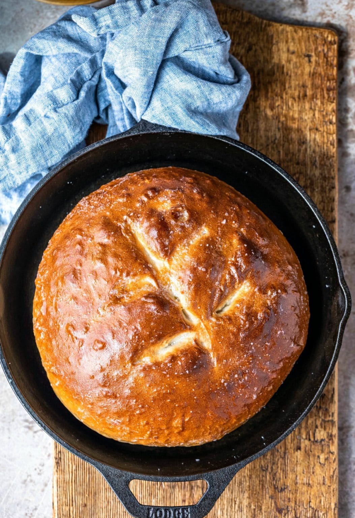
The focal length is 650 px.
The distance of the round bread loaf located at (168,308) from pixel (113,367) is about 68 mm.
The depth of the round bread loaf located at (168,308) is 551 mm.
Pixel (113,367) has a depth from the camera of 551 mm.
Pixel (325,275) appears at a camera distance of 655 mm.
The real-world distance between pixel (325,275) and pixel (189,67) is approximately 249 mm.
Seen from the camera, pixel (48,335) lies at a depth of 580 mm.
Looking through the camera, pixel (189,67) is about 651 mm away.
